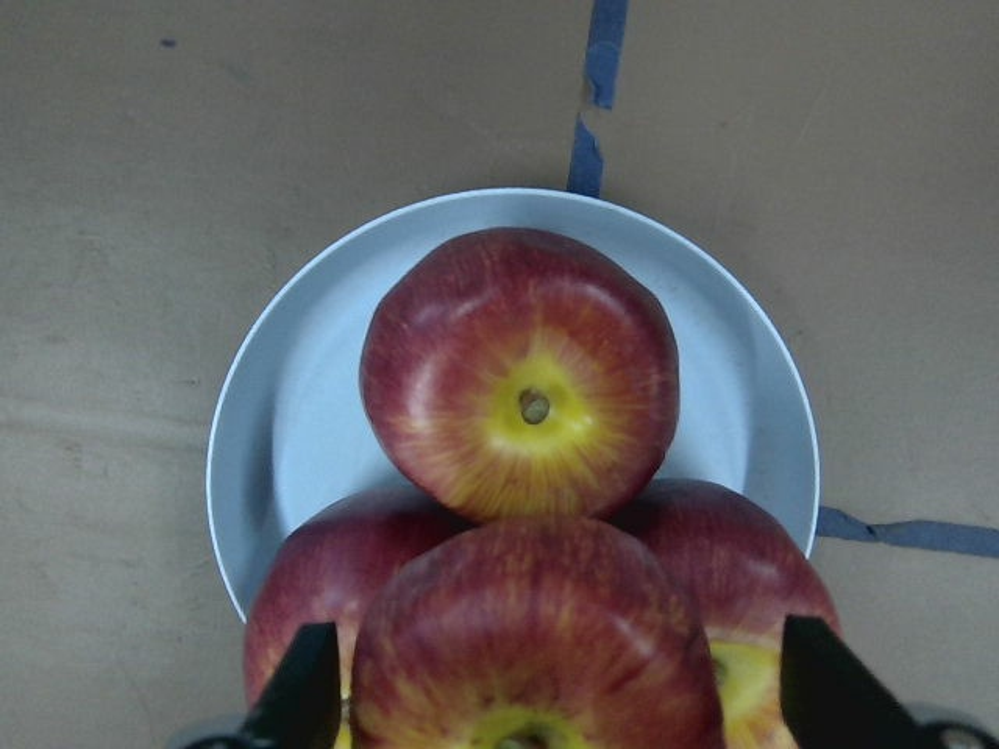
From fingertips to the plate located at <298, 423>, what's the distance in centimeters? -> 10.7 cm
